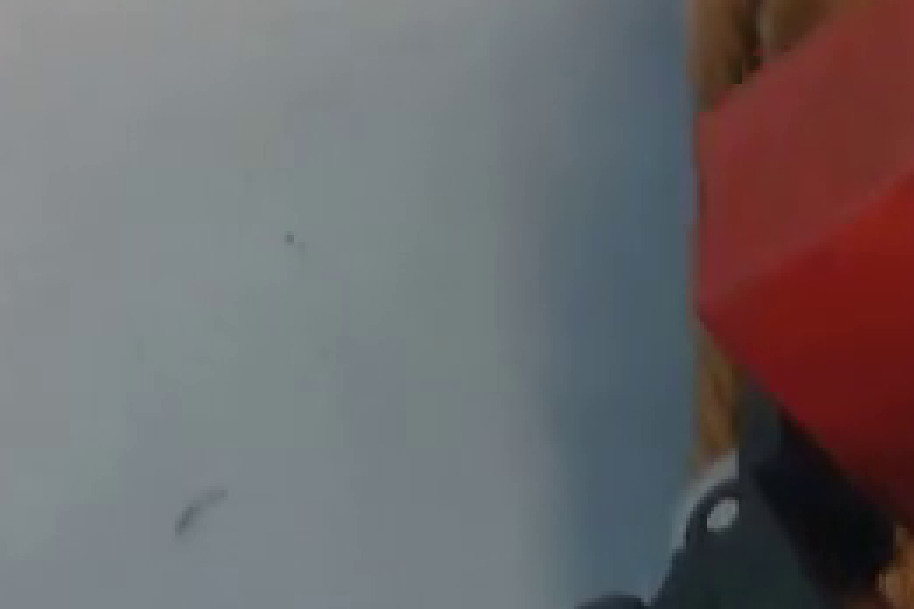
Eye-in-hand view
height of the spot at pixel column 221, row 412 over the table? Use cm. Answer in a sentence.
It's 0.0 centimeters up.
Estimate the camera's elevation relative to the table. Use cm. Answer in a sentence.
It's 33.6 centimeters up.
